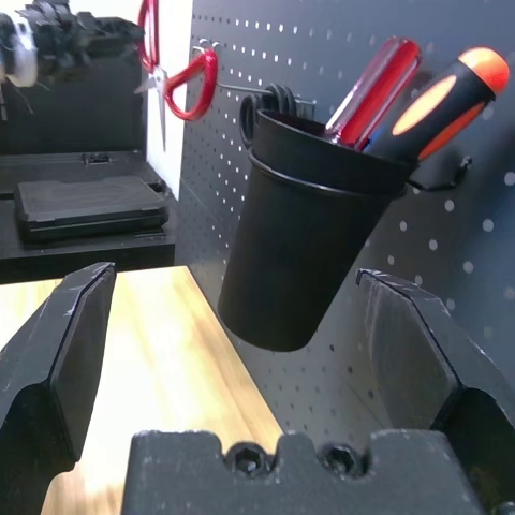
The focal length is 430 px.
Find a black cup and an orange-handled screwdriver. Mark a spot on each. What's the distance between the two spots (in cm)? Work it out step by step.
Black cup: pixel (310, 215), depth ≈ 19.8 cm
Orange-handled screwdriver: pixel (453, 99), depth ≈ 17.5 cm
Difference across the image ≈ 7.1 cm
Depth difference = 19.8 - 17.5 = 2.3 cm
Total distance = sqrt(difference across the image^2 + depth difference^2) = sqrt(7.1^2 + 2.3^2) = 7.5 cm
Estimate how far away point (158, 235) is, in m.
1.009
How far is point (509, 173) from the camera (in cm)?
20.0
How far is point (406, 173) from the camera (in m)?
0.192
